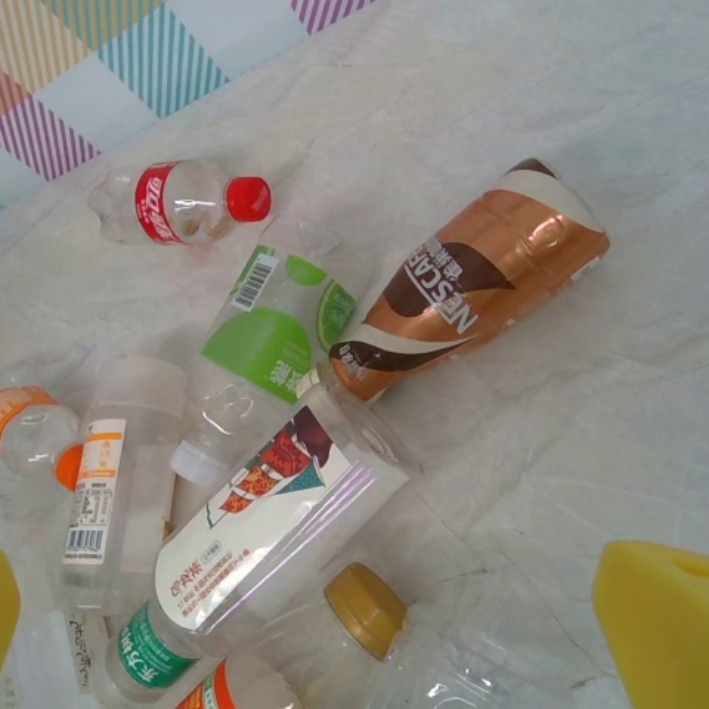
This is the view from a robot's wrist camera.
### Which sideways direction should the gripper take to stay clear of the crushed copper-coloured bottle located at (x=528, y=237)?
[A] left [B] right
A

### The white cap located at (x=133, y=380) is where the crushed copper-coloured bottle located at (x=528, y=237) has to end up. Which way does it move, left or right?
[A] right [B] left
B

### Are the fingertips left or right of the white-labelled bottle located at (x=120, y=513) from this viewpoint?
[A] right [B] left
A

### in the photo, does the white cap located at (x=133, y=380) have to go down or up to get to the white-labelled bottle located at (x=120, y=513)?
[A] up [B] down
B

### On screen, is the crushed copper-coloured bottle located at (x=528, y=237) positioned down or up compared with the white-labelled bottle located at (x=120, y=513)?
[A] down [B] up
B

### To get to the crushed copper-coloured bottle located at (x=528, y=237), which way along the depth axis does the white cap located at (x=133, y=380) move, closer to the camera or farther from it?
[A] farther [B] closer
B

